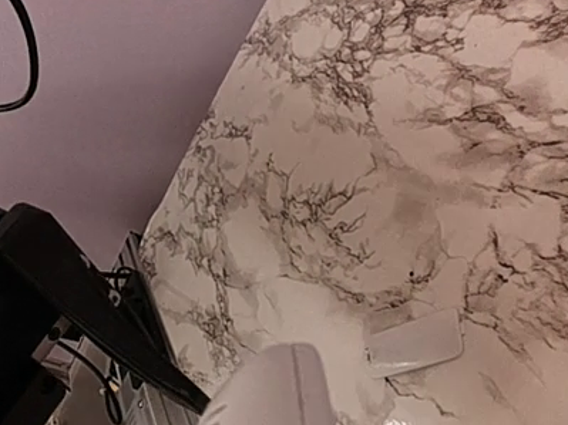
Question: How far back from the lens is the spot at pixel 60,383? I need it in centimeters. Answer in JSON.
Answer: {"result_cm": 16.6}

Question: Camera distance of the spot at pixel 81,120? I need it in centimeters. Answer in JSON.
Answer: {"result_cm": 67.4}

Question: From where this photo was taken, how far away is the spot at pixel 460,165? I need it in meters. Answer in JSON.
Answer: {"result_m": 0.278}

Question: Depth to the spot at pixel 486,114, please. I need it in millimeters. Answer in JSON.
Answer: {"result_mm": 274}

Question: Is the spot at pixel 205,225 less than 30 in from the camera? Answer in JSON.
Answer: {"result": true}

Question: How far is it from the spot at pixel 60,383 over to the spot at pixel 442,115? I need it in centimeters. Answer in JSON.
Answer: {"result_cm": 26.7}

